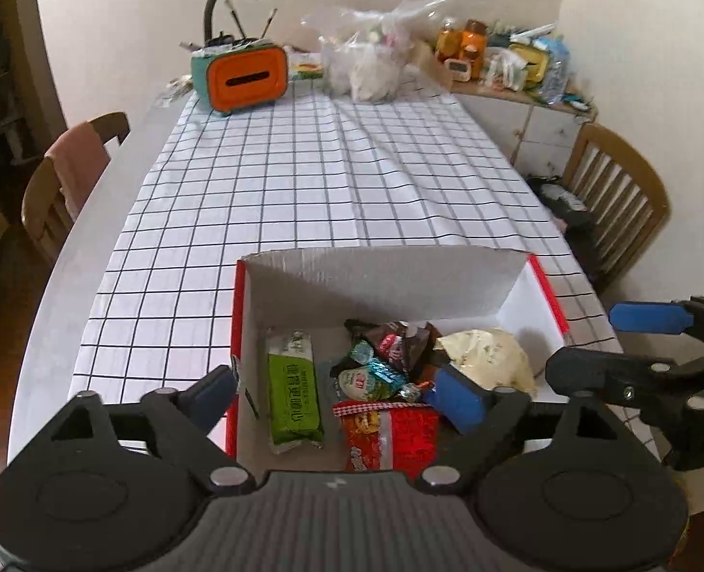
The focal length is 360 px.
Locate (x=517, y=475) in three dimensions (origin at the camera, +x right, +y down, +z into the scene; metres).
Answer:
(0.032, 0.036, 0.057)

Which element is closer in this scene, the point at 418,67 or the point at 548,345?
the point at 548,345

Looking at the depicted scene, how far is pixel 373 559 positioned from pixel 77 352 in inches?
17.03

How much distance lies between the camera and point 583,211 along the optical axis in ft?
3.320

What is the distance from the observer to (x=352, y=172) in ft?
1.896

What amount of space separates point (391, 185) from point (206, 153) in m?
0.340

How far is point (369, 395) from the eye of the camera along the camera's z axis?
297mm

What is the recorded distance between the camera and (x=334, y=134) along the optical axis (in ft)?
2.165

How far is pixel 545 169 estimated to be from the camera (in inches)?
43.63

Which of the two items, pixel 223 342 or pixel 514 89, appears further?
pixel 514 89

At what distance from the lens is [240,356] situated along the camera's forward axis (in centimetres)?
24.4

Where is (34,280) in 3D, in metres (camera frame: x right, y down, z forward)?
(-1.525, -0.020, 1.242)

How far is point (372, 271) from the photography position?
1.091ft

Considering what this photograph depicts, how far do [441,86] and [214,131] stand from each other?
631 mm

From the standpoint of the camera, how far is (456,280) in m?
0.355

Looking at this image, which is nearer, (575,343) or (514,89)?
(575,343)

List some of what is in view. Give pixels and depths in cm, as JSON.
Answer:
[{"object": "red-and-white cardboard box", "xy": [377, 281], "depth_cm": 34.4}, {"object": "red packet", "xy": [387, 432], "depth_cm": 26.7}, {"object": "green packet", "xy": [294, 396], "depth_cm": 30.9}, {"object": "cluttered sideboard", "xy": [508, 59], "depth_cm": 84.4}, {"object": "pale yellow bag", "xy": [489, 358], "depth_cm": 25.4}, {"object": "orange tissue box", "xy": [248, 78], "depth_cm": 65.5}]

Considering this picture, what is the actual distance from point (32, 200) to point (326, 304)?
63.4 centimetres
